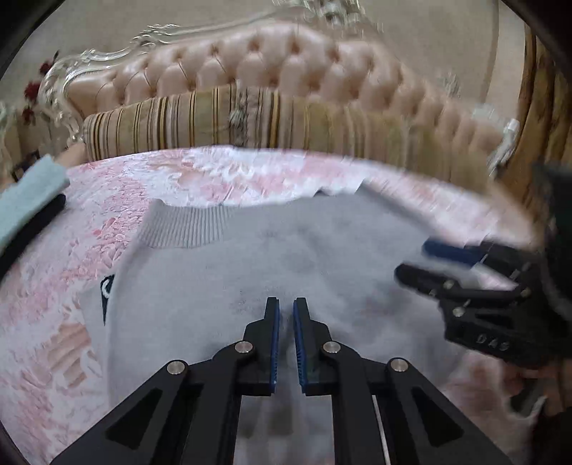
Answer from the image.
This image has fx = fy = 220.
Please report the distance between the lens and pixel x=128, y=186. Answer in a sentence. Along the camera's viewing axis, pixel x=128, y=186 is 9.5 inches out.
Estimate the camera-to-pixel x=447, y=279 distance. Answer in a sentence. Pixel x=447, y=279 sits 4.7 inches from the camera.
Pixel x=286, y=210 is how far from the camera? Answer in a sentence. Pixel x=286, y=210 is at a depth of 8.1 inches.
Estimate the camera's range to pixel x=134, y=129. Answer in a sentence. From where the picture was taken, pixel x=134, y=129 is about 17.6 inches away.
